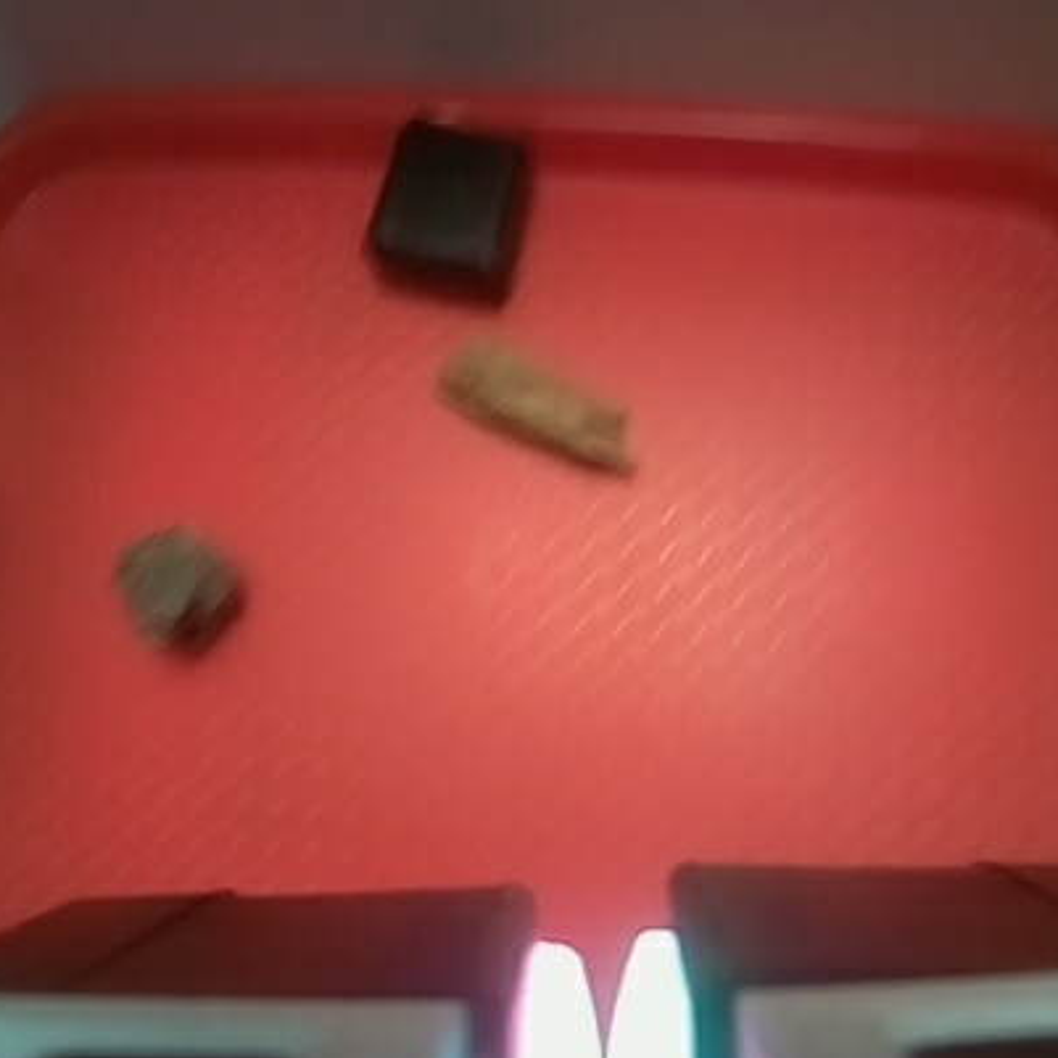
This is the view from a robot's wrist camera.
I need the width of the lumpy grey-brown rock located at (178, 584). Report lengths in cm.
4 centimetres
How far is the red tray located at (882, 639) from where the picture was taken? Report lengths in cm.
26 centimetres
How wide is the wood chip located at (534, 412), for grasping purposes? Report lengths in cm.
2 centimetres
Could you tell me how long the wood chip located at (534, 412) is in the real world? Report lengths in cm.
7 centimetres
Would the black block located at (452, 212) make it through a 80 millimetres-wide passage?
yes
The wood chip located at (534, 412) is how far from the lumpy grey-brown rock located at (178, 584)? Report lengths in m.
0.12 metres
